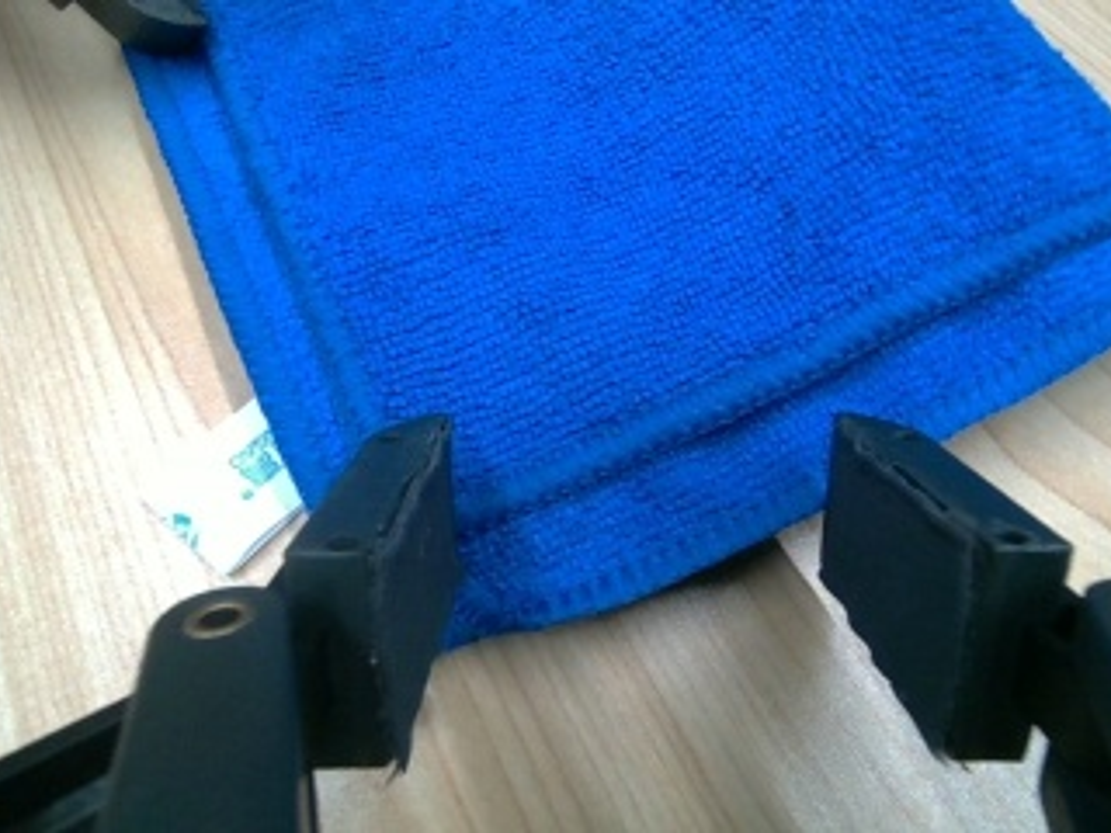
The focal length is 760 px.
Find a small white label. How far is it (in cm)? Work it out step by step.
Pixel: (220, 487)
Edges: (178, 533), (272, 445)
Apparent size = sqrt((272 - 178)^2 + (533 - 445)^2) = 129 px
Physical size: about 1.8 cm
Distance from the camera = focal length * physical size / apparent size = 760 * 1.8 / 129 = 10.6 cm
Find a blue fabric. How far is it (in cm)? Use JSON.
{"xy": [647, 230], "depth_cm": 12.6}
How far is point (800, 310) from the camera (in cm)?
11.8
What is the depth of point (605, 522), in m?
0.110
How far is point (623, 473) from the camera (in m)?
0.112
